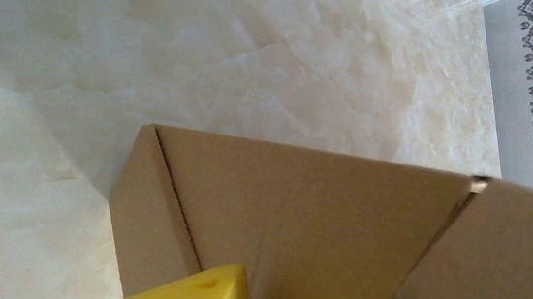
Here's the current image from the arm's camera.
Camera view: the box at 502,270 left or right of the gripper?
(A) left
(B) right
(B) right
